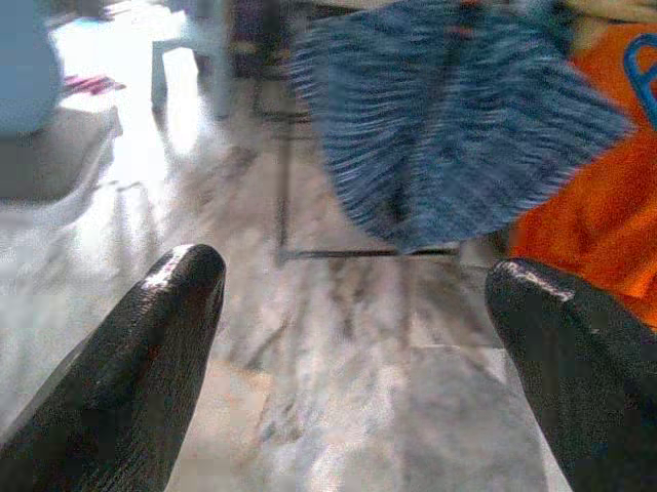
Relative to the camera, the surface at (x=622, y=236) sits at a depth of 66.9 cm.
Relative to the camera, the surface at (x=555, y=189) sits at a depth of 53.9 cm.
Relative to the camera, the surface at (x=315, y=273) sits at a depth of 110.8 cm.
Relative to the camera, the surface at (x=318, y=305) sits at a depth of 103.3 cm.
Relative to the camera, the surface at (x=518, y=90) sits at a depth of 48.4 cm.
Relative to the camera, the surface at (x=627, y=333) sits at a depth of 6.5 cm.
